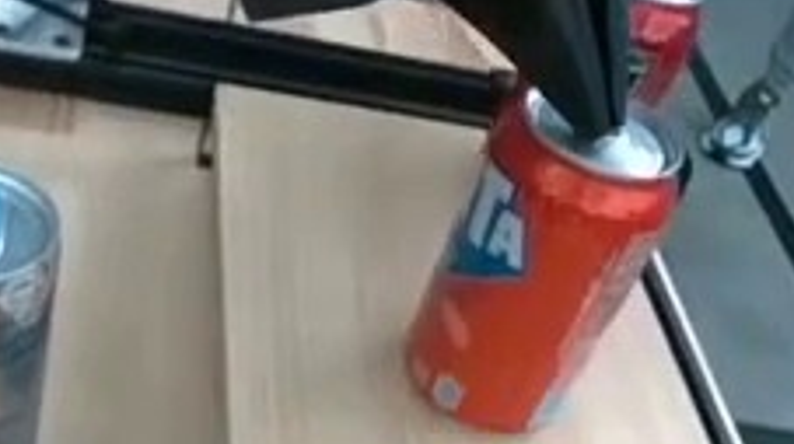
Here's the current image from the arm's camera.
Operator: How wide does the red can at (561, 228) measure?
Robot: The width across the red can at (561, 228) works out to 6.4 centimeters.
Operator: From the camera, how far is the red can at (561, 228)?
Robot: Along the camera's viewing axis, the red can at (561, 228) is 37.6 centimeters out.
